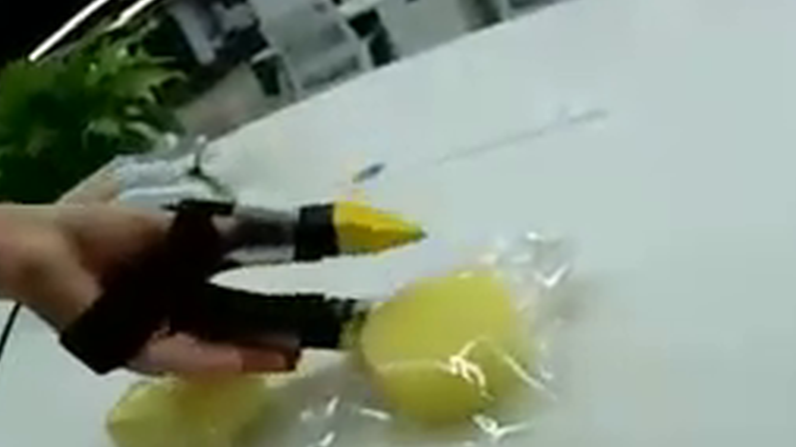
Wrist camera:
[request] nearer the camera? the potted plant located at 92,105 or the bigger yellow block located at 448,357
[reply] The bigger yellow block.
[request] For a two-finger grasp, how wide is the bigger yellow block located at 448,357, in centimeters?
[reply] 7.4 cm.
